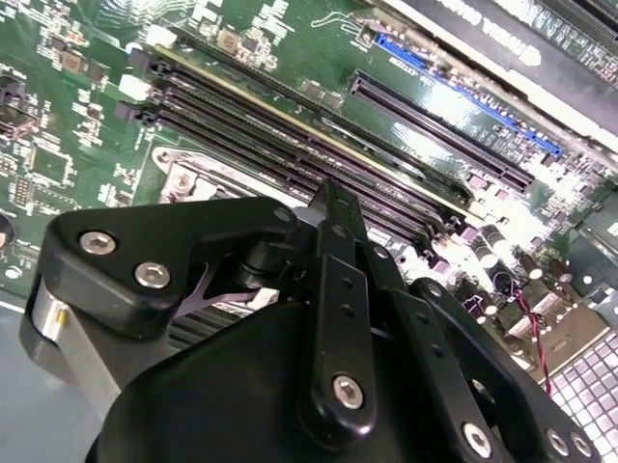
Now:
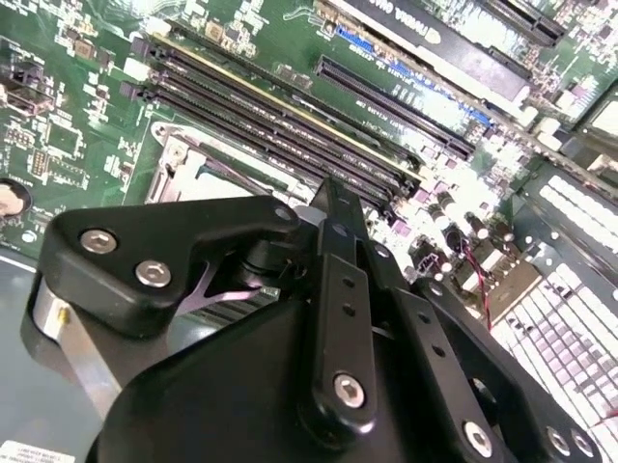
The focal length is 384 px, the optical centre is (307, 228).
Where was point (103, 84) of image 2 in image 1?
[96, 103]
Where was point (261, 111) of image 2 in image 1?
[281, 134]
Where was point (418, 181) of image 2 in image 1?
[464, 216]
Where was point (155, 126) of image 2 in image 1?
[157, 152]
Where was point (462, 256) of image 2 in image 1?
[511, 299]
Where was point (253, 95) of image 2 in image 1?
[274, 117]
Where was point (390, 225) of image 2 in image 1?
[431, 266]
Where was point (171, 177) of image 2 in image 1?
hidden
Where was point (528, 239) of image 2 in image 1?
[587, 279]
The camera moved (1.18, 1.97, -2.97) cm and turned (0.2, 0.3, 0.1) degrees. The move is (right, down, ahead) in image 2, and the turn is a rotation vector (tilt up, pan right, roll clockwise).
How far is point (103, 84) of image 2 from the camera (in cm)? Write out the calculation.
Same point in image 1: (96, 103)
Lens distortion: small
Without the rotation = (96, 103) rotated by (-0.2, -0.3, -0.1) degrees = (93, 104)
Disparity in y = 104 - 84 = 20 px
Pixels from centre = 104 - 228 = -124 px
Depth = (focal length × move down - pixels from centre × move ahead) / disparity = (384 × 1.97 - (-124) × (-2.97)) / 20 = (756.48 - 368.28) / 20 = 388.2 / 20 = 19.4 cm
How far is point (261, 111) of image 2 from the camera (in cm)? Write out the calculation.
Same point in image 1: (281, 134)
Lens distortion: small
Without the rotation = (281, 134) rotated by (-0.2, -0.3, -0.1) degrees = (279, 135)
Disparity in y = 135 - 111 = 24 px
Pixels from centre = 135 - 228 = -93 px
Depth = (focal length × move down - pixels from centre × move ahead) / disparity = (384 × 1.97 - (-93) × (-2.97)) / 24 = (756.48 - 276.21) / 24 = 480.27 / 24 = 20.0 cm
